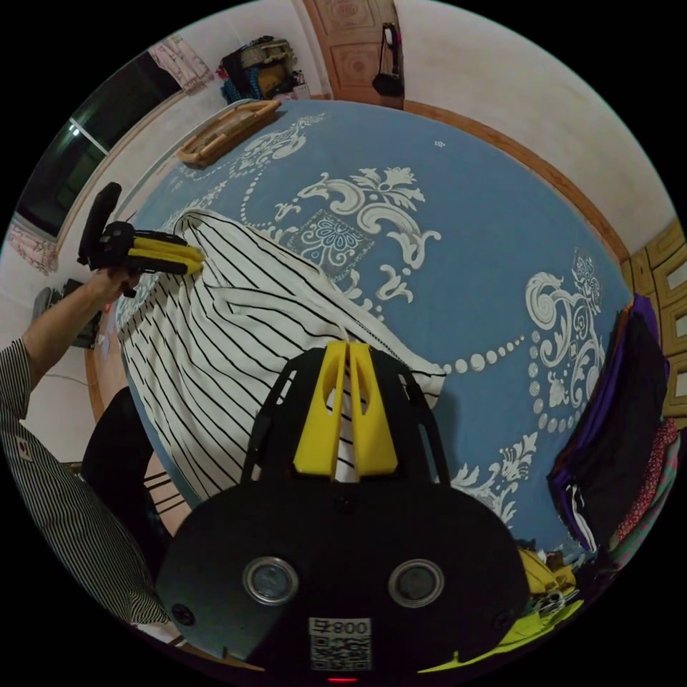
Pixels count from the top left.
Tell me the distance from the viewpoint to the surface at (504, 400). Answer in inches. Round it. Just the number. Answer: 11
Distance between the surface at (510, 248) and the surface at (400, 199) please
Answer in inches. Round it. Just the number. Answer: 11
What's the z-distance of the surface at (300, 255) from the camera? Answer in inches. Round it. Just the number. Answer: 15
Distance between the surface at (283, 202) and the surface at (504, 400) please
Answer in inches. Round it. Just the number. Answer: 26
